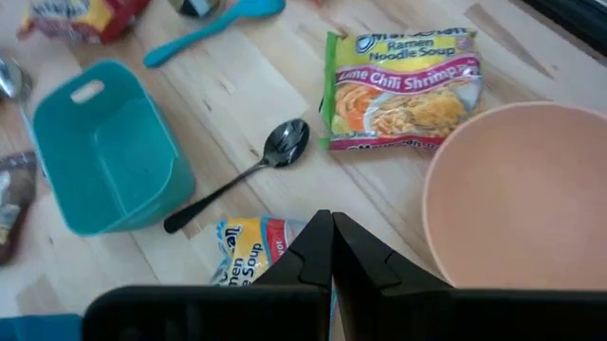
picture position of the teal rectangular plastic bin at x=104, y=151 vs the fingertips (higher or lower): higher
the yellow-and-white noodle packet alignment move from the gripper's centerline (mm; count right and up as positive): (-52, -82)
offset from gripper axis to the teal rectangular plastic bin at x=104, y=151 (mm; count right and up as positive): (-226, -40)
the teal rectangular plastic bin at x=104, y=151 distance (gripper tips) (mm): 320
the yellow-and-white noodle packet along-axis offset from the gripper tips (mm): 103
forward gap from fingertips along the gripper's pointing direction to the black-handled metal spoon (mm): 187
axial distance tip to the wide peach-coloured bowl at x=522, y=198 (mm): 123
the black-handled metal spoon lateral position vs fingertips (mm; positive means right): -64
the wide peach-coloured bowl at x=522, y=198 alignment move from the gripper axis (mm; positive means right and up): (162, -49)
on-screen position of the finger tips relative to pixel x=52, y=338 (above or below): above
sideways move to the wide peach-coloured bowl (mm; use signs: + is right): 162
